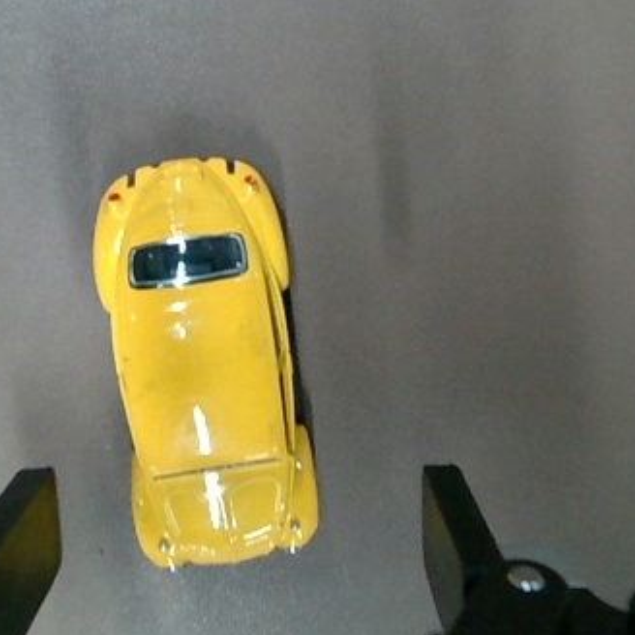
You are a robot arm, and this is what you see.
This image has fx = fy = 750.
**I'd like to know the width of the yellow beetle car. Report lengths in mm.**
Somewhere near 41 mm.

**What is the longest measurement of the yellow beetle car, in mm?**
Around 103 mm long.

